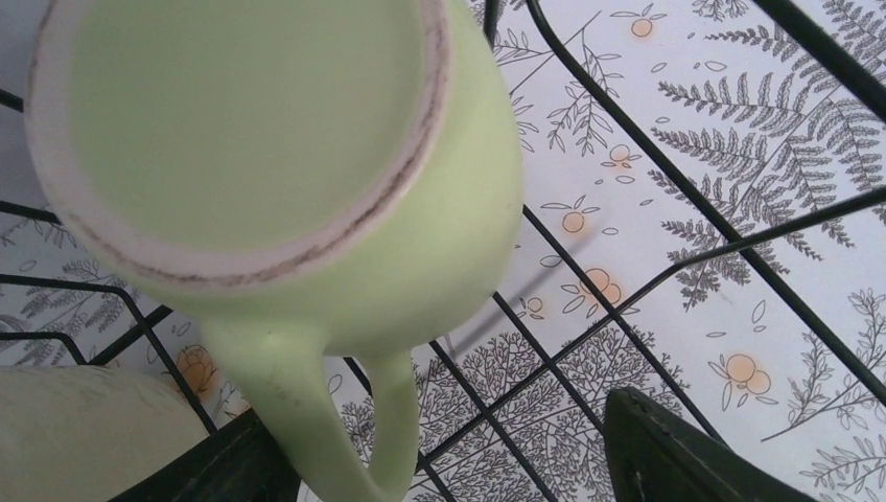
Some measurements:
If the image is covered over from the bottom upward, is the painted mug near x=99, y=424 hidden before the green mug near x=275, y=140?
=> yes
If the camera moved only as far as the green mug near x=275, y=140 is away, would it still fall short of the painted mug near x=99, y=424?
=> yes
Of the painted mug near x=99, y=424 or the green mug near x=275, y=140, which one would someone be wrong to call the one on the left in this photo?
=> the green mug
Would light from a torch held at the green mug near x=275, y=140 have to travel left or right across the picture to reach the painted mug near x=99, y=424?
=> left
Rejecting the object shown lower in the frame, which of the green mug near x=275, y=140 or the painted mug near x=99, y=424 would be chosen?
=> the green mug
